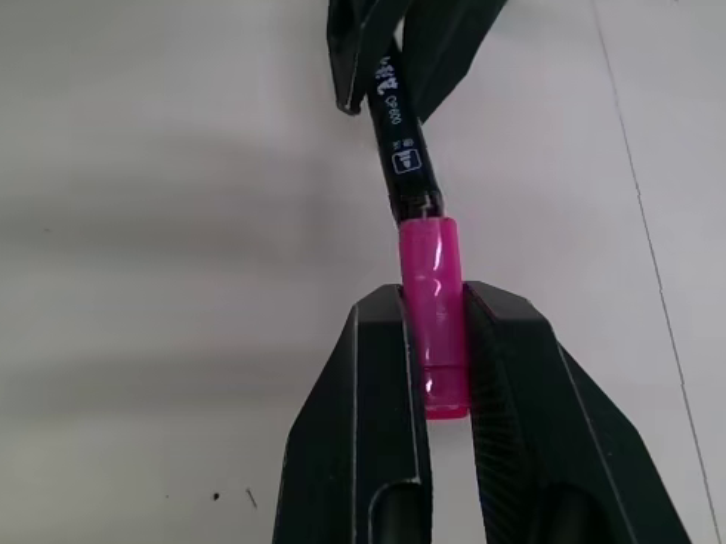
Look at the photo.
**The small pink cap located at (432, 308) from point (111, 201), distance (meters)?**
0.099 m

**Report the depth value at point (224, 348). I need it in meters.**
0.155 m

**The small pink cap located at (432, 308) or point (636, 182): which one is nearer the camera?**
the small pink cap located at (432, 308)

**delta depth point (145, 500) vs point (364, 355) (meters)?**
0.063 m

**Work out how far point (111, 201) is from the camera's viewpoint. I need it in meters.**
0.152 m

